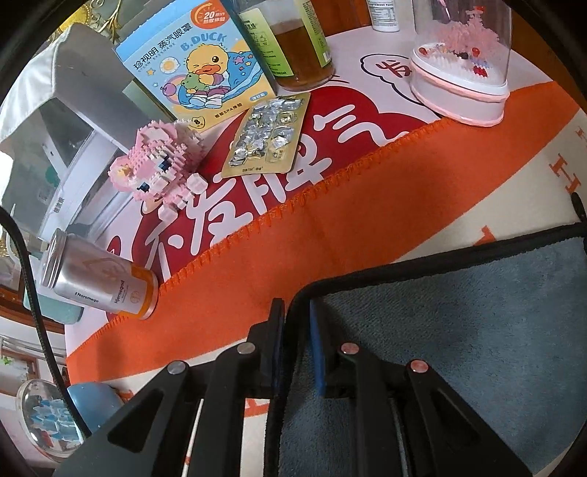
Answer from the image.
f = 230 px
What distance is the point at x=138, y=103 from the camera at?
1) 36.0 centimeters
2) 25.0 centimeters
3) 51.7 centimeters
=> 2)
What's the depth to the duck-print box @ x=194, y=73?
1) 8.0 centimeters
2) 3.7 centimeters
3) 17.3 centimeters
=> 3)
Give me the depth of the blister pack @ x=268, y=136.
1) 11.1 centimeters
2) 19.2 centimeters
3) 3.7 centimeters
4) 6.4 centimeters
=> 2)
Which is closer to the camera if you compare the point at x=254, y=304 and the grey-blue towel @ x=459, y=330?
1) the grey-blue towel @ x=459, y=330
2) the point at x=254, y=304
=> 1)
